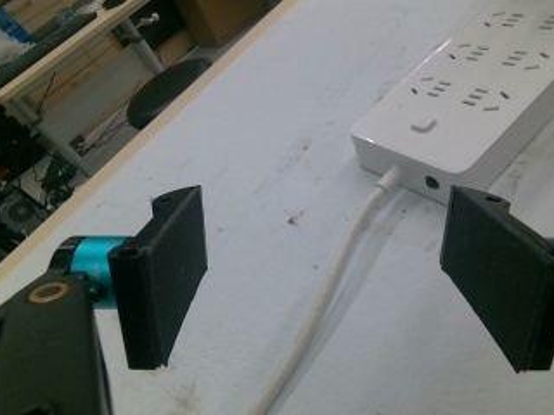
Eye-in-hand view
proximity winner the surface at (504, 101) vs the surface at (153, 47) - The surface at (504, 101).
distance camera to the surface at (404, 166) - 8.7 inches.
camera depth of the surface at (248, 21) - 97.3 inches.
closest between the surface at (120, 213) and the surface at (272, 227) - The surface at (272, 227).
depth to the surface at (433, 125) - 8.6 inches.
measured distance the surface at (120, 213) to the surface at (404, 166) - 10.2 inches.
